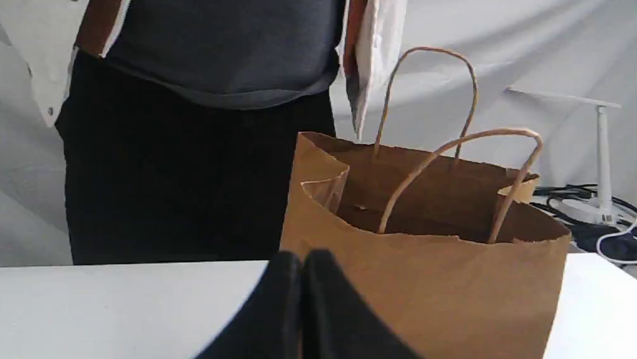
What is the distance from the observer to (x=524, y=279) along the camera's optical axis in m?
0.365

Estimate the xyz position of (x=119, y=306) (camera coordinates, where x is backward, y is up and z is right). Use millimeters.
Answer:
(-652, -145, -228)

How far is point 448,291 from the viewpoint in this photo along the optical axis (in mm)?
359

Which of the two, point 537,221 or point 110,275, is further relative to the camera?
point 110,275

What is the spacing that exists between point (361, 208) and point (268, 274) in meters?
0.433

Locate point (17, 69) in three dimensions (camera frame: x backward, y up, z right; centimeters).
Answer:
(-104.1, 19.8, -54.5)

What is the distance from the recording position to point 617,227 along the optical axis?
106.4 centimetres

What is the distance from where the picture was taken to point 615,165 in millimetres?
1176

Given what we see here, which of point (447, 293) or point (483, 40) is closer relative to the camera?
point (447, 293)

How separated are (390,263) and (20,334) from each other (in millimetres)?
435

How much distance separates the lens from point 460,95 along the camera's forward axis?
1120 millimetres

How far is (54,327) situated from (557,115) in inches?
38.40

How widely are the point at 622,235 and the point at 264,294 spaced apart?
109.9 centimetres

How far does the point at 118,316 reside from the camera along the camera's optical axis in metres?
0.634

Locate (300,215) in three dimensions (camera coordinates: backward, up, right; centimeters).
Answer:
(-38.0, -2.4, -1.2)

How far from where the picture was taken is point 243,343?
0.258 feet

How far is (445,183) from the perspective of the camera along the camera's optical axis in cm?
51.3

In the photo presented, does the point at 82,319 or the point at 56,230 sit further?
the point at 56,230

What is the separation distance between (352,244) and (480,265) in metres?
0.082

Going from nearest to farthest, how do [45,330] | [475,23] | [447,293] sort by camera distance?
1. [447,293]
2. [45,330]
3. [475,23]

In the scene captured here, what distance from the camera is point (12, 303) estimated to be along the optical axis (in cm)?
62.7

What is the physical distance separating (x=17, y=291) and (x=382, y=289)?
1.609 ft

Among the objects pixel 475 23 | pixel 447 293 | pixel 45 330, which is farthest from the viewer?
pixel 475 23
